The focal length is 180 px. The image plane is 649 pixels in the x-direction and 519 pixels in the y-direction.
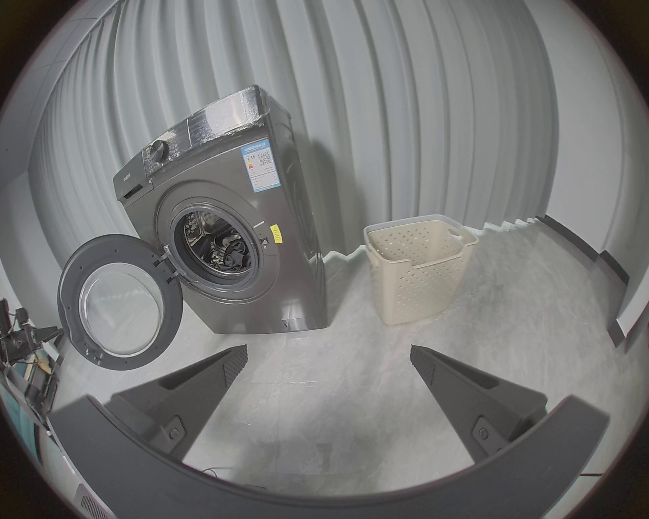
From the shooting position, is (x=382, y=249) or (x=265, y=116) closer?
(x=265, y=116)

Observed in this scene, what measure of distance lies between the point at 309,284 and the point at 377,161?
0.74m

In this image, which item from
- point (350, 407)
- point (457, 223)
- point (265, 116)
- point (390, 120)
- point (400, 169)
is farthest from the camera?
point (400, 169)

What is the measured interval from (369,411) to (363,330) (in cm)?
31.7

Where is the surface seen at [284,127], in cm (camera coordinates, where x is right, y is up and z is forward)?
(-11.9, 38.8, 43.3)

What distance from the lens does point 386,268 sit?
51.4 cm

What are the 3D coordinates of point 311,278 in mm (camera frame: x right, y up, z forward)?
(-43, -62, 563)

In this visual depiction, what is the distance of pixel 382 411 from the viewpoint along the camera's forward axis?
16.80 inches

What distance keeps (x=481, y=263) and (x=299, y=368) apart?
1.13m

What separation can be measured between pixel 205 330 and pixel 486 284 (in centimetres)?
153.5

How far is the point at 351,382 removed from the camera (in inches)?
20.80

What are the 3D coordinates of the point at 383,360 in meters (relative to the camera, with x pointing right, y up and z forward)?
(0.213, -0.372, 0.571)

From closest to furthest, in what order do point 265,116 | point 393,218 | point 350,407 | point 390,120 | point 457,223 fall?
point 265,116 → point 350,407 → point 457,223 → point 390,120 → point 393,218

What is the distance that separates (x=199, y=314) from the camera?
678mm

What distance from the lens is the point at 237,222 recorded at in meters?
0.44

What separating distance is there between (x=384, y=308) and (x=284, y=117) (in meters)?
0.75

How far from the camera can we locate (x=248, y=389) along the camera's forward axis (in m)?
0.55

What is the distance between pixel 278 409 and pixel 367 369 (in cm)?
34.8

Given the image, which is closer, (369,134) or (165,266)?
(165,266)

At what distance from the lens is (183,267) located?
1.748 feet

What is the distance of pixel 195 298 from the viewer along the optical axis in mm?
617

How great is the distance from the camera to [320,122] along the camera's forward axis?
711mm

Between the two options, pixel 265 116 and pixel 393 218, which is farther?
pixel 393 218
